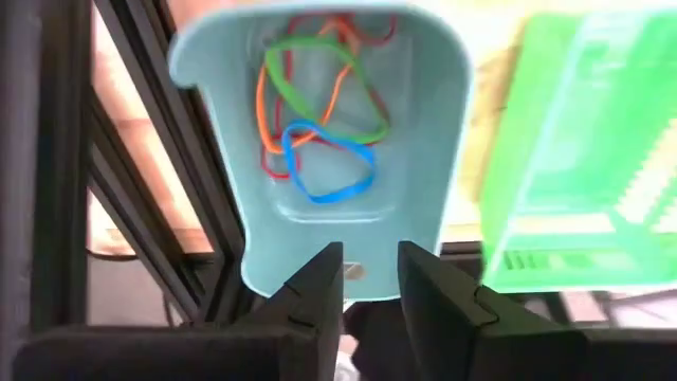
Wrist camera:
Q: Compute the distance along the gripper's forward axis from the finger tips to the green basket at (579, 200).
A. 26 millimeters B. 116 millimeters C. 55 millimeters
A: B
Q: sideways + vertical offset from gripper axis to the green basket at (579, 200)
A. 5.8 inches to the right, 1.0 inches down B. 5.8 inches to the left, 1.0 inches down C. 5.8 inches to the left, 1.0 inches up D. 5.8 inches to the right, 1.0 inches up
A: A
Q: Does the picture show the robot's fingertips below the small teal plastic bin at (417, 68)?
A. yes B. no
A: A
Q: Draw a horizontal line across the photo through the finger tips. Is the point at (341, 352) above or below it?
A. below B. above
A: A
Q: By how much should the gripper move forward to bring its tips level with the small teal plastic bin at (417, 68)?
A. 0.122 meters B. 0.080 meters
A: B
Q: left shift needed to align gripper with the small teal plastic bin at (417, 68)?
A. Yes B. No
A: B
